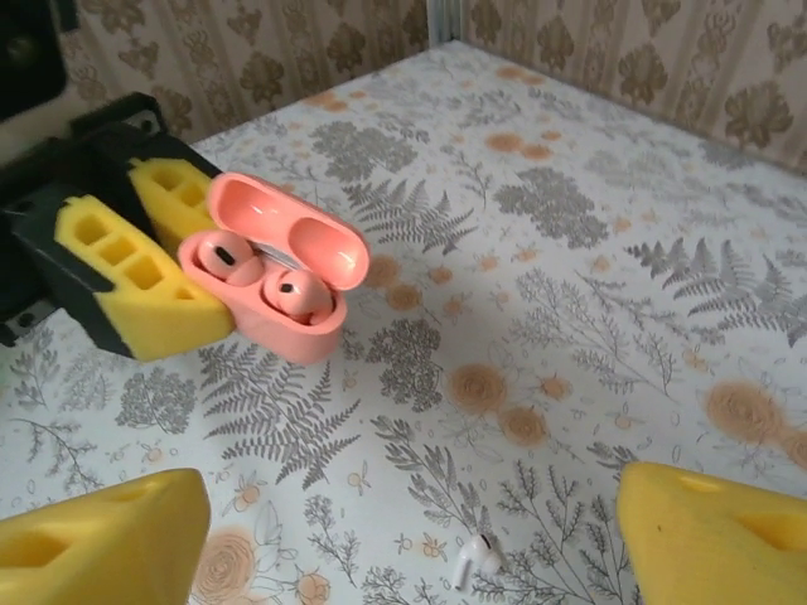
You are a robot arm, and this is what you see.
For the fingers to line up with the single white earbud located at (477, 557), the hand should shift four centimetres right.
Laterally, the coral-pink charging case located at (270, 271) lies away from the gripper tips by five centimetres left.
Ignoring sideways offset, the coral-pink charging case located at (270, 271) is ahead of the fingertips along the gripper's axis by eight centimetres.
Projected onto the approach axis, the distance from the fingertips to the single white earbud located at (477, 557) comes to eleven centimetres.
